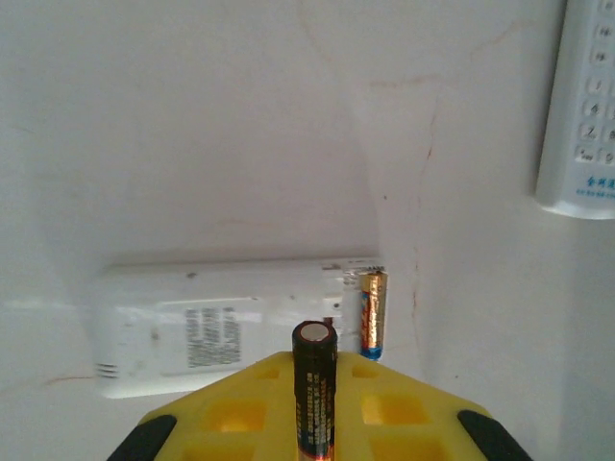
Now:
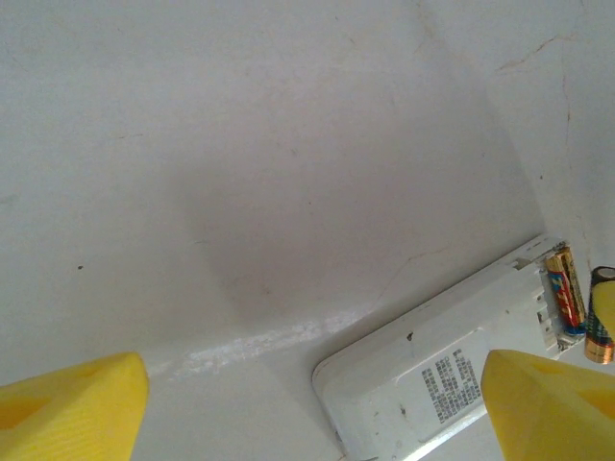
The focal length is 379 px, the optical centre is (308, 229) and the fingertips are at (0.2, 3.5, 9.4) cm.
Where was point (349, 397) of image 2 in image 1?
[106, 297]
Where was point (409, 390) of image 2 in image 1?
[168, 320]
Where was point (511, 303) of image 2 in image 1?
[300, 292]
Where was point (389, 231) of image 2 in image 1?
[212, 188]
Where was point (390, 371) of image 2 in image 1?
[156, 294]
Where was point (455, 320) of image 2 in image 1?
[235, 281]
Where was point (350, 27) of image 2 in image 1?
out of view
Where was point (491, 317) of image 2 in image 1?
[274, 294]
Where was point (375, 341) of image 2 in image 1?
[158, 269]
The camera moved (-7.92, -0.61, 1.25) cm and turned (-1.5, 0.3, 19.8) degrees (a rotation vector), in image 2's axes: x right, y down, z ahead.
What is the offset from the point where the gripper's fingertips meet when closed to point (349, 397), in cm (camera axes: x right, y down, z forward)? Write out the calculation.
Same point in image 1: (106, 297)
Lens distortion: small
Without the rotation = (106, 297) rotated by (1.5, -0.3, -19.8) degrees = (138, 352)
Parallax in x = 138 - 349 = -211 px
Pixels from centre = 138 - 308 = -170 px
Depth = (focal length × move right - pixels from centre × move ahead) / parallax = (379 × (-7.92) - (-170) × 1.25) / (-211) = (-3001.68 - (-212.5)) / (-211) = -2789.18 / (-211) = 13.2 cm
Right of the camera = (x - centre x) × depth / focal length = (349 - 308) × 13.2 / 379 = 1.4 cm
Down from the camera = (y - centre y) × depth / focal length = (397 - 229) × 13.2 / 379 = 5.9 cm
Offset = (right, down, depth) - fingertips = (1.4, 5.9, 13.2) - (0.2, 3.5, 9.4) = (1.2, 2.4, 3.8) cm
If I closed now, would that point be between the fingertips? no
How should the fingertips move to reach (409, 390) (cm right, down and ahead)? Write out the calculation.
Same point in image 1: (168, 320)
Lens distortion: small
Without the rotation = (168, 320) rotated by (1.5, -0.3, -19.8) degrees = (204, 352)
Parallax in x = 204 - 409 = -205 px
Pixels from centre = 204 - 308 = -104 px
Depth = (focal length × move right - pixels from centre × move ahead) / parallax = (379 × (-7.92) - (-104) × 1.25) / (-205) = (-3001.68 - (-130)) / (-205) = -2871.68 / (-205) = 14.0 cm
Right of the camera = (x - centre x) × depth / focal length = (409 - 308) × 14.0 / 379 = 3.7 cm
Down from the camera = (y - centre y) × depth / focal length = (390 - 229) × 14.0 / 379 = 5.9 cm
Offset = (right, down, depth) - fingertips = (3.7, 5.9, 14.0) - (0.2, 3.5, 9.4) = (3.5, 2.4, 4.6) cm
If I closed now, would that point be between the fingertips? no
